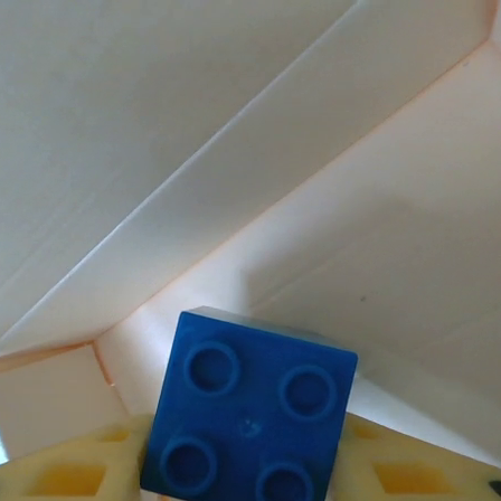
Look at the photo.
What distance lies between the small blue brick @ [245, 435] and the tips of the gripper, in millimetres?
20 millimetres
